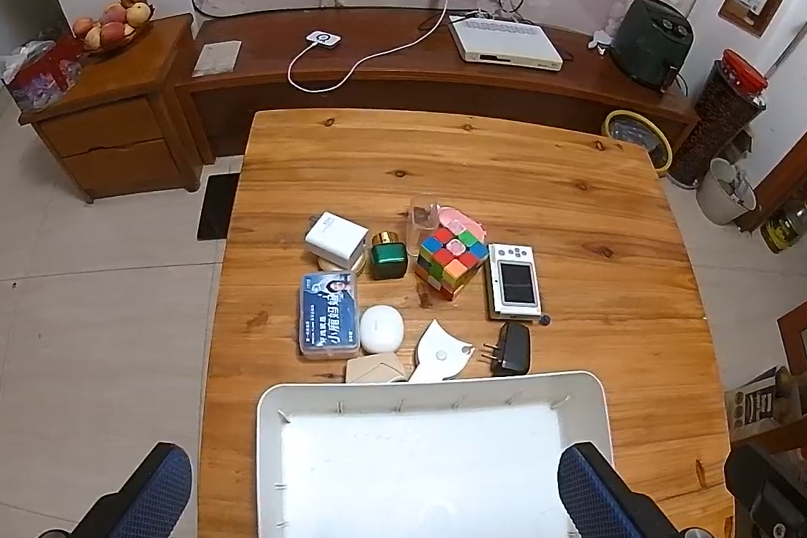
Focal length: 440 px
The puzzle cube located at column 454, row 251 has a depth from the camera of 17.5 inches.
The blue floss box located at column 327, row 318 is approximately 2.3 inches in width.
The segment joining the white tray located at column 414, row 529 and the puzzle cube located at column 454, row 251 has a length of 11.1 inches.
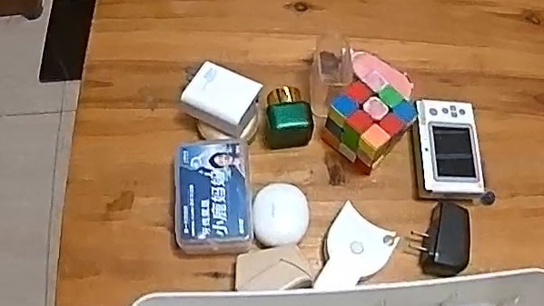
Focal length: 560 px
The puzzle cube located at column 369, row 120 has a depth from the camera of 17.2 inches.
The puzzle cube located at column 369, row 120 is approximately 2.4 inches in width.
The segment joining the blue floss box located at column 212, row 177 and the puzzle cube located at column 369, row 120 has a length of 5.2 inches.
